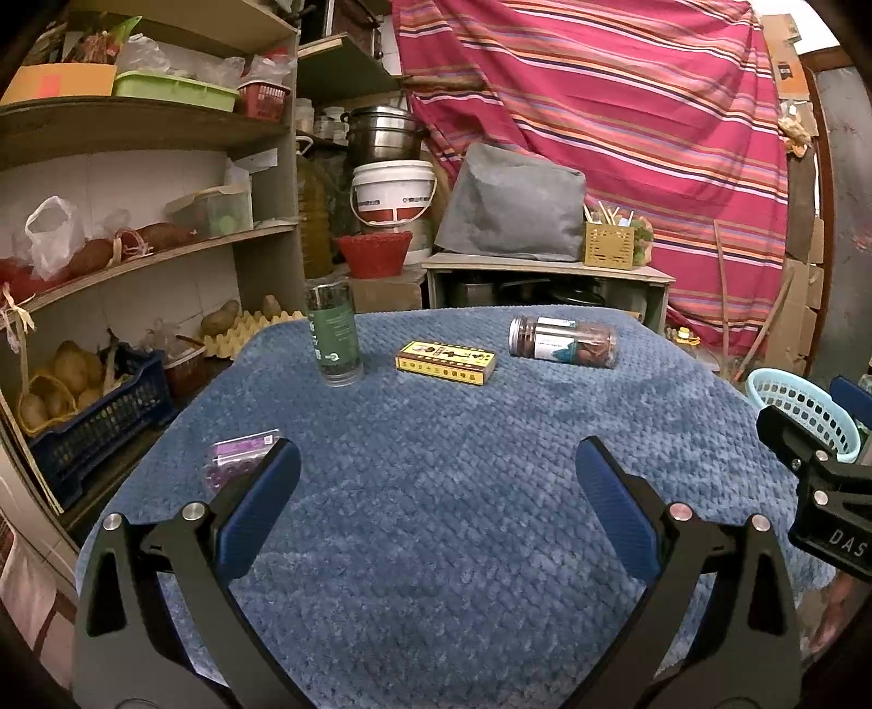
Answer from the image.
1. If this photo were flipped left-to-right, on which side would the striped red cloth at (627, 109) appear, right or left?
left
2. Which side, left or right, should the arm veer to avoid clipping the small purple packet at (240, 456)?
right
